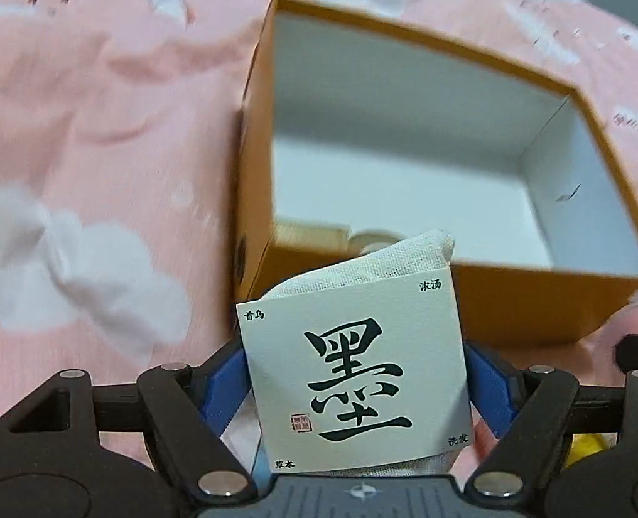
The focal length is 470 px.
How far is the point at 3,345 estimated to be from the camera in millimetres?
168

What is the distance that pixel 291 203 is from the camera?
350 mm

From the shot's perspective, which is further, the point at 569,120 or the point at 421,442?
the point at 569,120

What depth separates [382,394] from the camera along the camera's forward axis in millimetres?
127

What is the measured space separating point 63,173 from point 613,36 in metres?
1.222

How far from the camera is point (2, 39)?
23.3cm

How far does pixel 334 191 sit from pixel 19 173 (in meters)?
0.233

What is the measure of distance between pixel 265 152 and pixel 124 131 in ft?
0.449

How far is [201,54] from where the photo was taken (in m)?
0.382

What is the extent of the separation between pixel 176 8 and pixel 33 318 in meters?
0.378

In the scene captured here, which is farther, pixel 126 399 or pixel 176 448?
pixel 126 399

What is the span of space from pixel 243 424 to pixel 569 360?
0.862 feet

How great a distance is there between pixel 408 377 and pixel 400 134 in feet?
1.109

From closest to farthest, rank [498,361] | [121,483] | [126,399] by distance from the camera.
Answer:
1. [121,483]
2. [126,399]
3. [498,361]

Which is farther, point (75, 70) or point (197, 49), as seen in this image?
point (197, 49)

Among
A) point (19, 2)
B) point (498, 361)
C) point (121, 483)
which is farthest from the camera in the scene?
point (19, 2)

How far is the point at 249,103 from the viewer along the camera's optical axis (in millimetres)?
320

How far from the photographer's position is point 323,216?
0.352m

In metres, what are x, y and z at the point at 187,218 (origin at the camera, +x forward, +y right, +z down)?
(0.281, -0.081, -0.024)

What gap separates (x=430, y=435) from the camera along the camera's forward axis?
0.122 meters

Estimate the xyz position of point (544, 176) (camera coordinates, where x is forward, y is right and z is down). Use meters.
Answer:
(0.417, 0.220, -0.080)

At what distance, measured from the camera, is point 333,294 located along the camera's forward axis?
13.2 centimetres

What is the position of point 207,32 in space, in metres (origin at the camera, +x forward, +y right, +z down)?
(0.410, -0.113, -0.218)
